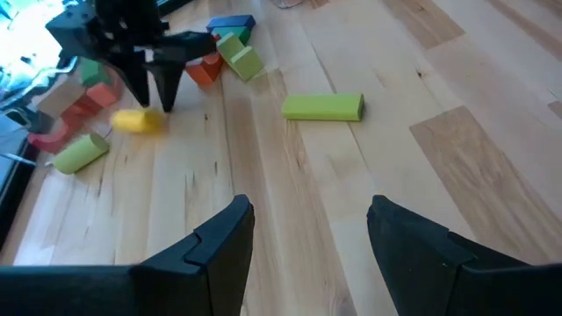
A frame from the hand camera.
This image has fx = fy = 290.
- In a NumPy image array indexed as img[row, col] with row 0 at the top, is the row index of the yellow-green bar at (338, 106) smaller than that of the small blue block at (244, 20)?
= no
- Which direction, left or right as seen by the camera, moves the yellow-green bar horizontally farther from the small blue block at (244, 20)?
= right
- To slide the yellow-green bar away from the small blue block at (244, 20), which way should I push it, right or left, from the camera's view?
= right
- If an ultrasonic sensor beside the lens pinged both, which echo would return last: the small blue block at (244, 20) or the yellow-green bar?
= the small blue block
